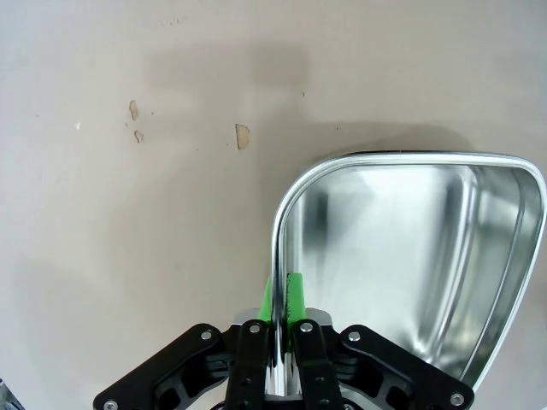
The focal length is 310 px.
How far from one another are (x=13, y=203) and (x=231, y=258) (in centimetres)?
16.1

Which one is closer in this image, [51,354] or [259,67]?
[259,67]

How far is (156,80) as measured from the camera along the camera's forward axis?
135mm

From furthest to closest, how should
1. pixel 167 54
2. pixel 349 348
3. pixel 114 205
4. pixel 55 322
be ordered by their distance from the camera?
pixel 55 322 → pixel 114 205 → pixel 167 54 → pixel 349 348

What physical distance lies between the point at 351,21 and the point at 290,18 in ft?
0.094

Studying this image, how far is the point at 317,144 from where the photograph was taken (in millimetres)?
144

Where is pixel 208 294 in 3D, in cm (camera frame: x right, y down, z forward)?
(-3.8, 5.0, 17.5)

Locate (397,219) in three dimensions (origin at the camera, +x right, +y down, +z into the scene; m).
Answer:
(0.064, 0.005, 0.153)

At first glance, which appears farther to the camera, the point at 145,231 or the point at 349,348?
the point at 145,231

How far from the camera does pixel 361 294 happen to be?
16.8 centimetres

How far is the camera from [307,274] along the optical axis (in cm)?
16.5

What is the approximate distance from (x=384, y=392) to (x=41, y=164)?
210mm

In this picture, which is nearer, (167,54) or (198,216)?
(167,54)

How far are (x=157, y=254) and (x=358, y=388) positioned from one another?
0.126 m

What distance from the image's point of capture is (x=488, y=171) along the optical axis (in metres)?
0.139

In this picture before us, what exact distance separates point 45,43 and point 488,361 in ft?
1.104

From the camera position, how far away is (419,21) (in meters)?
0.121

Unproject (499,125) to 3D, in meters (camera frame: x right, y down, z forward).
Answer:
(0.125, -0.047, 0.135)

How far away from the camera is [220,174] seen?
0.151 metres

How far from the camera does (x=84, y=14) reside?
0.398ft

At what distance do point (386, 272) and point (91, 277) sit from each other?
0.183 metres

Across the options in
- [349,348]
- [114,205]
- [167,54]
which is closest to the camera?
[349,348]

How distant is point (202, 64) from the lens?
13.2 cm
